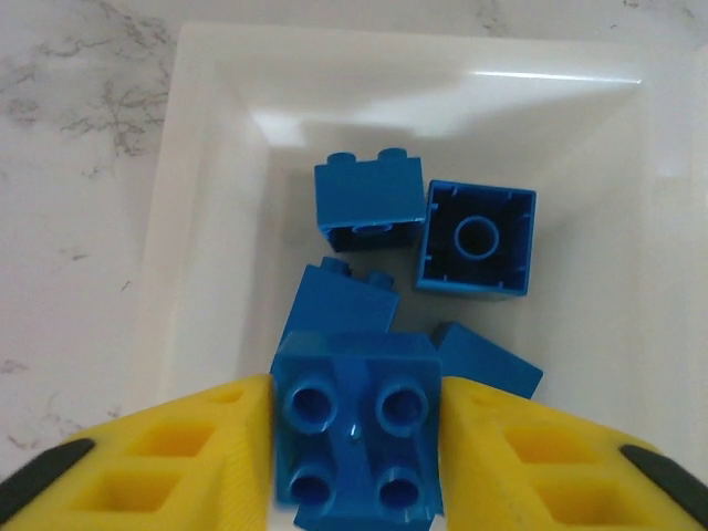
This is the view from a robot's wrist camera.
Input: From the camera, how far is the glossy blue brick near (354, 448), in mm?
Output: 80 mm.
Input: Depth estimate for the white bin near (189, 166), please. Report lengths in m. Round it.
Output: Its depth is about 0.10 m.
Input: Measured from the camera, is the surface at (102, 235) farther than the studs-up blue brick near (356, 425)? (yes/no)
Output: Yes.
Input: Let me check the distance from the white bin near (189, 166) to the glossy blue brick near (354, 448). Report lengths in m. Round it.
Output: Looks like 0.07 m.
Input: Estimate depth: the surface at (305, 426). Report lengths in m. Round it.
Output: Looks like 0.08 m.
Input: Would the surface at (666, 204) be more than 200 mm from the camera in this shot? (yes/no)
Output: No.
